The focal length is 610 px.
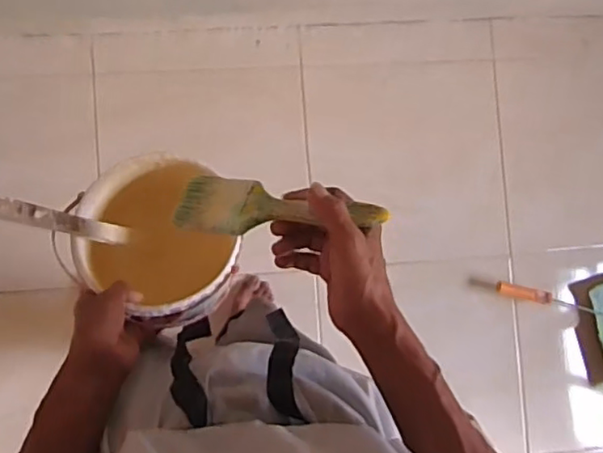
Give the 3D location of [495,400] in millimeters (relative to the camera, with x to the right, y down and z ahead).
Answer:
(503, 451, 1634)

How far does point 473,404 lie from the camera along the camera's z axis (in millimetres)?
1705

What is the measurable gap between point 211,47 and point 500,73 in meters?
0.734

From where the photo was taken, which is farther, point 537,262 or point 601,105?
point 537,262

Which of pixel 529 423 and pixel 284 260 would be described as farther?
pixel 529 423

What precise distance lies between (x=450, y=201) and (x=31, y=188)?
1.108 metres

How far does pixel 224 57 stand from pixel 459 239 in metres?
0.785

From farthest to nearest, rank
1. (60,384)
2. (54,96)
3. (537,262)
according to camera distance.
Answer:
(537,262) > (54,96) > (60,384)

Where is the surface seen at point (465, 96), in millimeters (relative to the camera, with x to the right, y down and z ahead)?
(425, -339, 1606)

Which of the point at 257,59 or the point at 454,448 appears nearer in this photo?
the point at 454,448

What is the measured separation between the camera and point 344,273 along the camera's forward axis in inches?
19.83

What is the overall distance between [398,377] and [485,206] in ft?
3.916

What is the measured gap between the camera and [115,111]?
145.0 cm

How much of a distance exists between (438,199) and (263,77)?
1.904 ft

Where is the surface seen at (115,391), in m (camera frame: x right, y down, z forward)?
(-0.169, 0.149, 0.552)

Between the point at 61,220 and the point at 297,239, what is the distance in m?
0.227

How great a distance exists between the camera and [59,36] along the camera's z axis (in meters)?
1.373

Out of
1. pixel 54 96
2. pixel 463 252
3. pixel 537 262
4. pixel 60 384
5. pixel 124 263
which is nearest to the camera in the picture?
pixel 60 384

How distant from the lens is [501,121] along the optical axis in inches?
62.59

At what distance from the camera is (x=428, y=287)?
5.765 feet

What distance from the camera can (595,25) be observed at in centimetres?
167.7

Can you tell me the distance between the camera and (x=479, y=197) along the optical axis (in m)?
1.609

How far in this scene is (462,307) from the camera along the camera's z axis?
1684 mm
